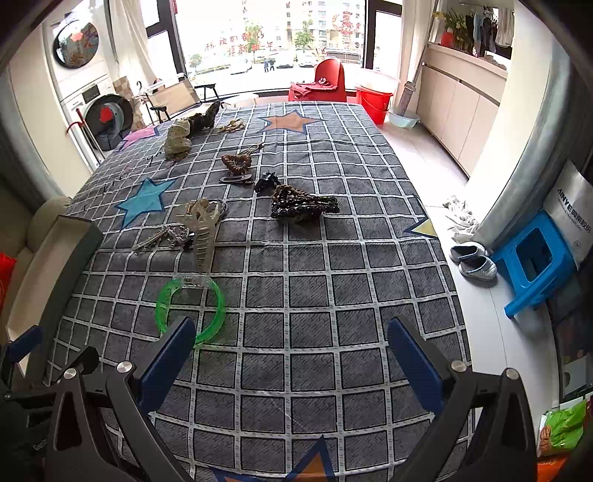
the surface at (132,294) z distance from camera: 22.4 cm
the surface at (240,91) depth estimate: 179.1 cm
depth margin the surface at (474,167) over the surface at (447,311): 83.4 cm
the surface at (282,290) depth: 22.3 cm
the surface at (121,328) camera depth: 20.0 cm
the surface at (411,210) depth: 27.8 cm
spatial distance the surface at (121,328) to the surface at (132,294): 4.4 cm
